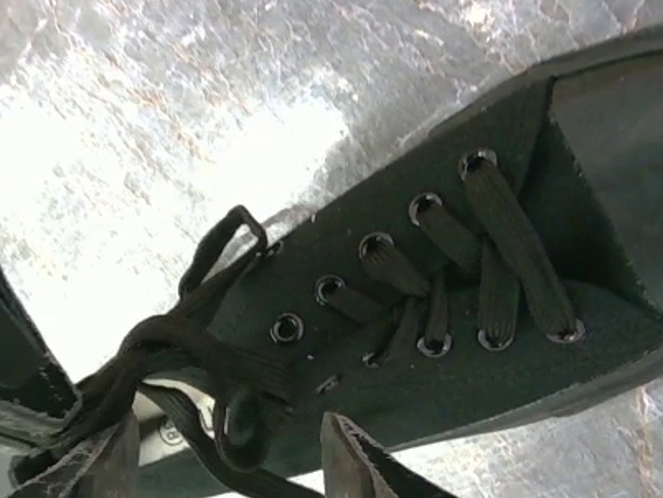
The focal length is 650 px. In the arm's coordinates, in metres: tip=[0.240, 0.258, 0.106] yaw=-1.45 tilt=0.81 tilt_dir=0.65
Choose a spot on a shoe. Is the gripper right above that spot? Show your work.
Shoe: pixel (568, 241)
Where the gripper would land: (277, 403)
Offset right in the image ≈ 0.066 m
Offset up in the image ≈ 0.042 m
Image right, in the arm's axes = (cos(yaw), sin(yaw)) = (cos(-1.45), sin(-1.45)) = (0.121, -0.993)
Image up, in the arm's axes = (-sin(yaw), cos(yaw)) = (0.993, 0.121)
Move = offset right × image right + offset up × image up = 0.066 × (0.121, -0.993) + 0.042 × (0.993, 0.121) = (0.050, -0.060) m
New position = tip + move = (0.240, 0.258) + (0.050, -0.060) = (0.290, 0.198) m
Distance to move = √(0.050² + (-0.060)²) = 0.078 m
Lined up (within 0.02 m)? 0.078 ≥ 0.02, so no
